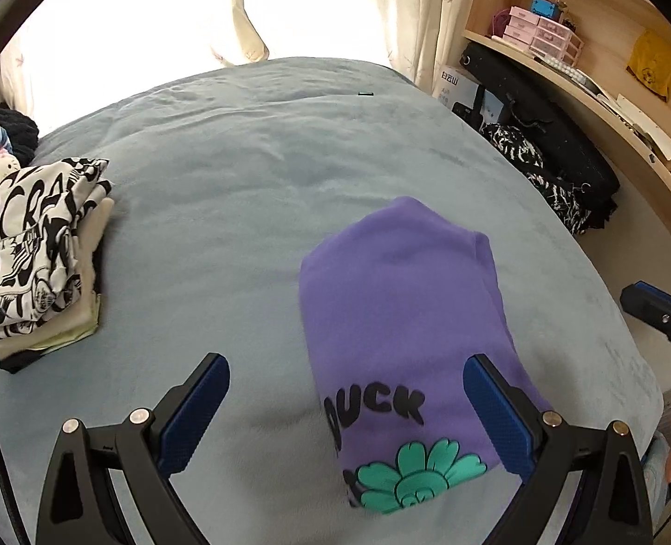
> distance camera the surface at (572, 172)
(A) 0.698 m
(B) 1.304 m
A
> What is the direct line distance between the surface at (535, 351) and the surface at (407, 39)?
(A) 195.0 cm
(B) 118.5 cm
B
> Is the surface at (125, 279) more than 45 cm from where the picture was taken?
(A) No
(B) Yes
A
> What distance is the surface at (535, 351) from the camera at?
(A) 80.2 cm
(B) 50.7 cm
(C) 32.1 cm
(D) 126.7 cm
C
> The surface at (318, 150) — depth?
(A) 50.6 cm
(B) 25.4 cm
A
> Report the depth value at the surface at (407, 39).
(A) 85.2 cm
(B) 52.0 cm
A
